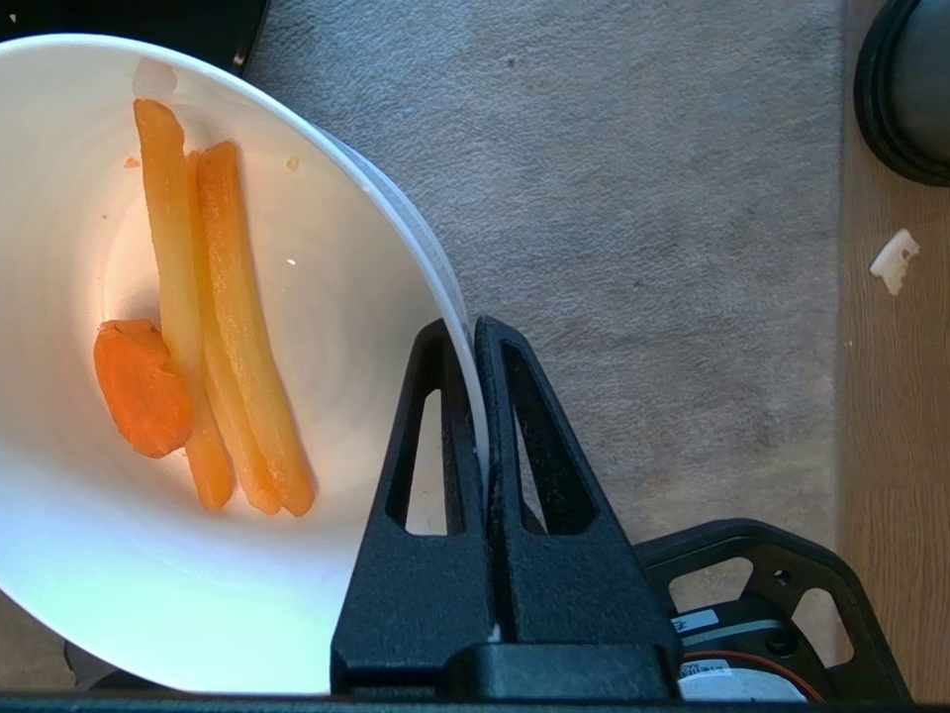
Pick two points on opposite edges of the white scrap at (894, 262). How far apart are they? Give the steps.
Real size ≈ 5.2 cm
Opposite edges: (883, 280), (911, 238)
Size in pixels = sqrt((911 - 883)^2 + (280 - 238)^2) = 50 px
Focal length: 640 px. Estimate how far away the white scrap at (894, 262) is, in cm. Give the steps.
Distance from the camera = focal length * real size / size in pixels = 640 * 5.2 / 50 = 66.6 cm
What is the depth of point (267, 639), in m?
0.142
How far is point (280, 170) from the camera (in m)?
0.129
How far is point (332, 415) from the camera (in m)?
0.149
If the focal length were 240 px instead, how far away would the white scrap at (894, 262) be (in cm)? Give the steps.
Distance from the camera = focal length * real size / size in pixels = 240 * 5.2 / 50 = 25.0 cm
